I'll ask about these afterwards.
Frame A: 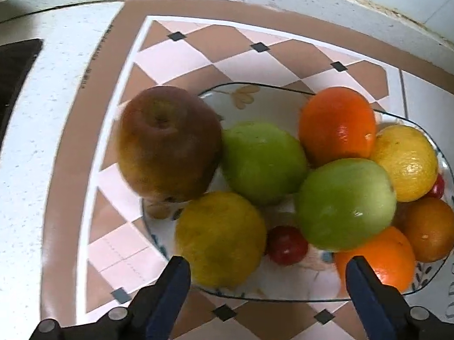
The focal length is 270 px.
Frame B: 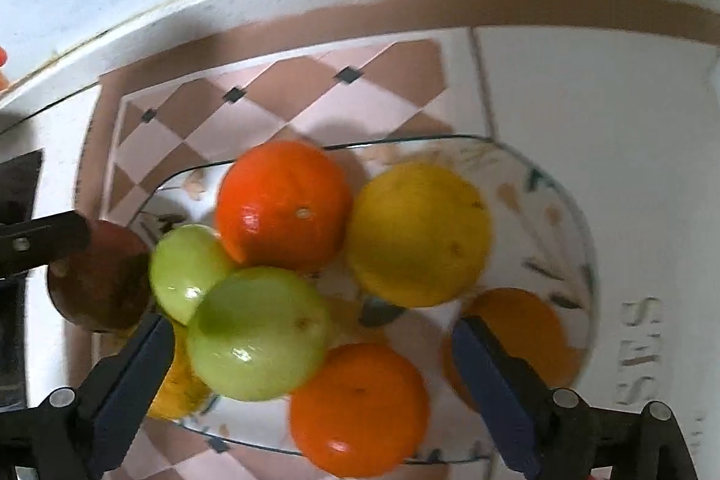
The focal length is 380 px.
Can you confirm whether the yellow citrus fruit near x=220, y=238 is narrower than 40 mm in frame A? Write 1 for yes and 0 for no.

0

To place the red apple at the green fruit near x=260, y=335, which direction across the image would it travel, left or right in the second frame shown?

Right.

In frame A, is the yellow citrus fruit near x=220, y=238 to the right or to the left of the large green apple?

Left.

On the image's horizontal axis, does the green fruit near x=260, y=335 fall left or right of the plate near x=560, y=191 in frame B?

Left.

